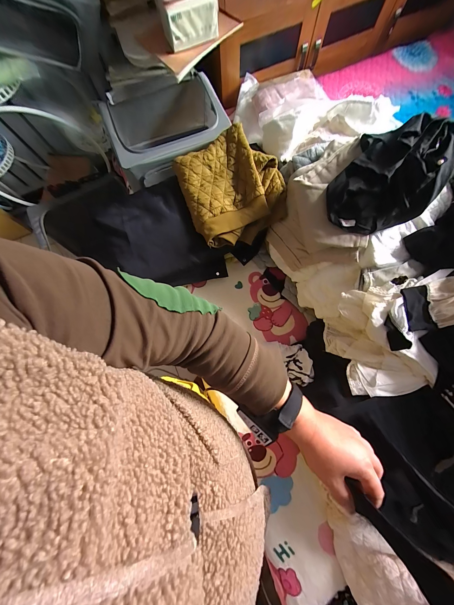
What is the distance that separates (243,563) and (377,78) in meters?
1.74

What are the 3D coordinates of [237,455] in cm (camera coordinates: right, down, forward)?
(1.2, 18.8, 29.2)

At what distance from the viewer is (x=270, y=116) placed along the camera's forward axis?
837 mm

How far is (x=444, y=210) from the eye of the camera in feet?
2.10

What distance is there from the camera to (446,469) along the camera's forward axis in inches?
23.33

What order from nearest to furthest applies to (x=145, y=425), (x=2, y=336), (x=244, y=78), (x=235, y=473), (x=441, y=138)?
(x=2, y=336), (x=145, y=425), (x=235, y=473), (x=441, y=138), (x=244, y=78)

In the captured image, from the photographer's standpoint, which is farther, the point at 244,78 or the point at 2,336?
the point at 244,78

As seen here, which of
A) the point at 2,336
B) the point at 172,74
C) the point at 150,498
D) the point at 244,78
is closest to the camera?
the point at 2,336

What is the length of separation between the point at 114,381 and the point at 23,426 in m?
0.05

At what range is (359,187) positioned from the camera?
55.9 cm

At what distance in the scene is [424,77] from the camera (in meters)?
1.12

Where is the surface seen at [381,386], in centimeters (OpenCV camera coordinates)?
(40.9, 22.3, 62.7)

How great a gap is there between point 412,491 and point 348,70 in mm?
1714

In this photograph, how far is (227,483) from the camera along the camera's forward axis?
24.3 cm

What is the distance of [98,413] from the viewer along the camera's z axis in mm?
138

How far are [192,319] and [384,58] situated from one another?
1.71 m

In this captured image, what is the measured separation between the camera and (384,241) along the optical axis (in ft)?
1.97

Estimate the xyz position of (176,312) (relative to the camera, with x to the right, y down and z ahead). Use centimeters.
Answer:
(-5.4, 1.1, 25.1)

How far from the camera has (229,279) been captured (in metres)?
0.89

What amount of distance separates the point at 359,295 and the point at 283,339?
1.001ft

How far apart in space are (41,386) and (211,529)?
7.58 inches

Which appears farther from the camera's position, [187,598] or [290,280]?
[290,280]

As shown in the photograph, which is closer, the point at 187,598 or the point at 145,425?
the point at 187,598
